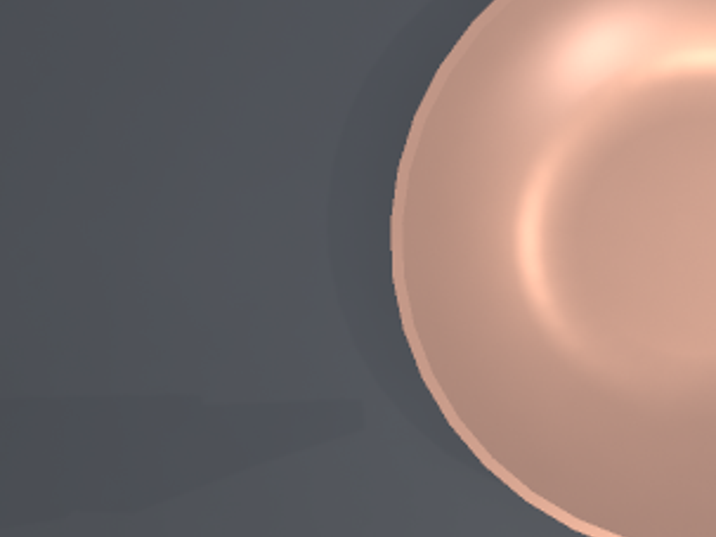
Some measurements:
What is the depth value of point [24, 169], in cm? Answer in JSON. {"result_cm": 26.6}
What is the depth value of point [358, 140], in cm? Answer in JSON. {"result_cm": 22.7}
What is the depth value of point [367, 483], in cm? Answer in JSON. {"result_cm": 23.6}
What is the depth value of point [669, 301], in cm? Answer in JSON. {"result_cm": 19.6}
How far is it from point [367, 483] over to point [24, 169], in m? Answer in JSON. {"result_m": 0.151}
